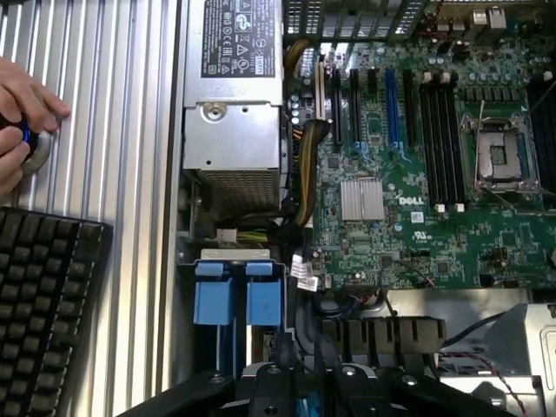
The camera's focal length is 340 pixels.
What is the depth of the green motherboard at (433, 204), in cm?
38.2
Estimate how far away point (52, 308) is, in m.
0.331
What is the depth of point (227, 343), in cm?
23.7
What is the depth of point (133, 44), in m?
0.423
